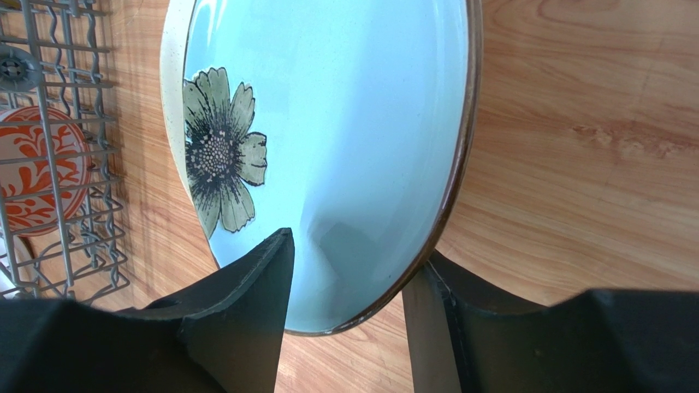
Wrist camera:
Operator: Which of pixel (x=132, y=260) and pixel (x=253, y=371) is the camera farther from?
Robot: pixel (x=132, y=260)
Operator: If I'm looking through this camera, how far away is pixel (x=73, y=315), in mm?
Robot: 35 millimetres
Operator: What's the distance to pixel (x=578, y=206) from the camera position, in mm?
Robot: 138 millimetres
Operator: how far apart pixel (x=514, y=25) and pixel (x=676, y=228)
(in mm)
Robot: 94 millimetres
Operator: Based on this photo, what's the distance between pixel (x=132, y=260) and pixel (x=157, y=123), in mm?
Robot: 169 millimetres
